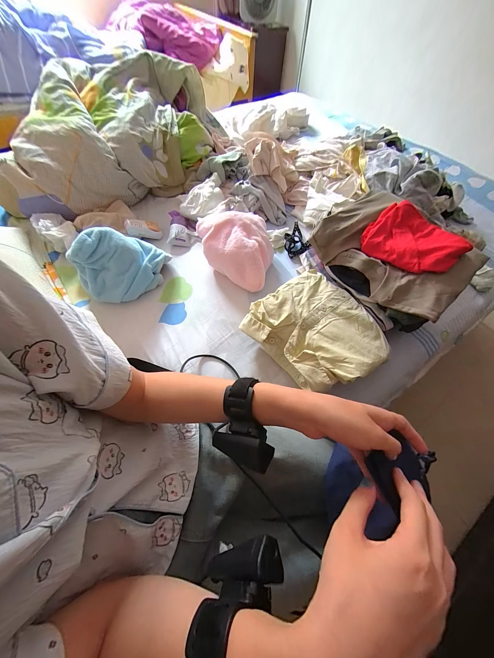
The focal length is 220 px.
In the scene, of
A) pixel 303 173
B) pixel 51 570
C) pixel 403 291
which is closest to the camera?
pixel 51 570

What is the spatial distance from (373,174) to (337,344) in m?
0.608

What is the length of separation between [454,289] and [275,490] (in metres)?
0.489

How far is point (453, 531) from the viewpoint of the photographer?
0.878 m

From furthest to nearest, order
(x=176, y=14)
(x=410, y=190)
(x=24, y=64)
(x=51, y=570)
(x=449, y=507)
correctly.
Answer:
(x=176, y=14), (x=24, y=64), (x=449, y=507), (x=410, y=190), (x=51, y=570)

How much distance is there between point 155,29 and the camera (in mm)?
1344

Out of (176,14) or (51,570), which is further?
(176,14)

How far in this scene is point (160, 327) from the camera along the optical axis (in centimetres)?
54.8

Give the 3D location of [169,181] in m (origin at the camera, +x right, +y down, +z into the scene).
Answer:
(-0.263, -0.499, 0.763)

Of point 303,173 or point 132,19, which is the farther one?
point 132,19

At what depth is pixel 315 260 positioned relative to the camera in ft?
2.013

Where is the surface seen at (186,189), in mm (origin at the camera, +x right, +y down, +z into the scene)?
(-213, -491, 793)

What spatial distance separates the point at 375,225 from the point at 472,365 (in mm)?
1284

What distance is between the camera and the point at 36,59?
1168 millimetres

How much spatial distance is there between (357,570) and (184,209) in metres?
0.814

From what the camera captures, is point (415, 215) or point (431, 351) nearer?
point (415, 215)

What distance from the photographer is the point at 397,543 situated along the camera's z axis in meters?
0.163

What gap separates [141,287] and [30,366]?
0.413 meters

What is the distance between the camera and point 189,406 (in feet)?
0.909

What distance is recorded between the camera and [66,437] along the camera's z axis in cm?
20.6

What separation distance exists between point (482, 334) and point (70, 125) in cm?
198.0

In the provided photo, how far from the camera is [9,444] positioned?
0.534 feet

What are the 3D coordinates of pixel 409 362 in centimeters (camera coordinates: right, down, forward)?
(39.5, 8.0, 54.8)
